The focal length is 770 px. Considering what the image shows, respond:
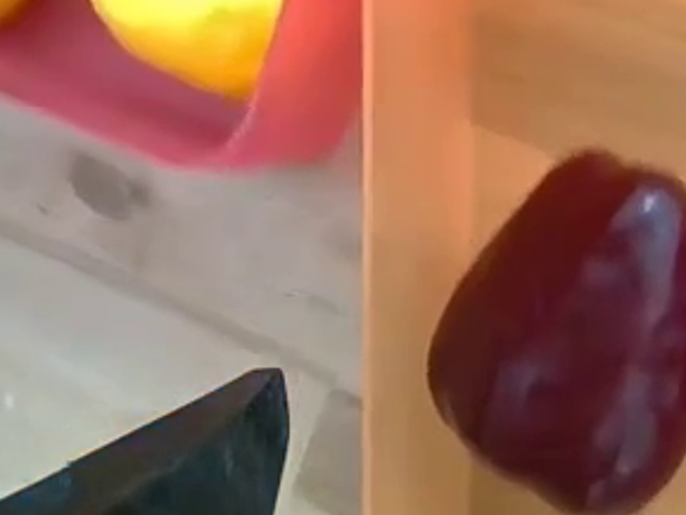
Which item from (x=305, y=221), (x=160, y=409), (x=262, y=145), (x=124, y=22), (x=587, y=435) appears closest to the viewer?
(x=587, y=435)

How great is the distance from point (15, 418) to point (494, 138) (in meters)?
0.197

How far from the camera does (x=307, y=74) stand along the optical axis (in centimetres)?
20.3

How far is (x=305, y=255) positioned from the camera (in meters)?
0.255

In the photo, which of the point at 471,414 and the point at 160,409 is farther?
the point at 160,409

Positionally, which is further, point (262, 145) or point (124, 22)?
point (124, 22)

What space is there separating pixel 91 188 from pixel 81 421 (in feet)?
0.264

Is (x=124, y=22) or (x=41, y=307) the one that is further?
(x=41, y=307)

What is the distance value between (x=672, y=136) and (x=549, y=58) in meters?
0.044

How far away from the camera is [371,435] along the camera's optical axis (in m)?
0.181

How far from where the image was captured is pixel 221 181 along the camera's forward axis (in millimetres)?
267

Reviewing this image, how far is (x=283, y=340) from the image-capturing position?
259 millimetres

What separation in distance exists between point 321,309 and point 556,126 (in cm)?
9.4

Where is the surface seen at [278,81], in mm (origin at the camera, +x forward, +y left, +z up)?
(188, 14, 41)

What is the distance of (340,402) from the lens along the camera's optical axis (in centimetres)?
25.1

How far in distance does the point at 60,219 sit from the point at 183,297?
0.179ft

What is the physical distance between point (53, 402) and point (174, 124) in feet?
0.352

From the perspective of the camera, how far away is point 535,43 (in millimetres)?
226

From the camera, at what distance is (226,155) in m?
0.192

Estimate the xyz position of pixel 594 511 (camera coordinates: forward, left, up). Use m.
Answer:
(0.162, -0.055, -0.056)

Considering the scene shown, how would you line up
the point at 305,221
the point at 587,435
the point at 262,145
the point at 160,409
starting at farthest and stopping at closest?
the point at 160,409 → the point at 305,221 → the point at 262,145 → the point at 587,435

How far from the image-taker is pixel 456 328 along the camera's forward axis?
178 mm

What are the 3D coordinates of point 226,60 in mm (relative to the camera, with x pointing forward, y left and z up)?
(221, 30, 54)
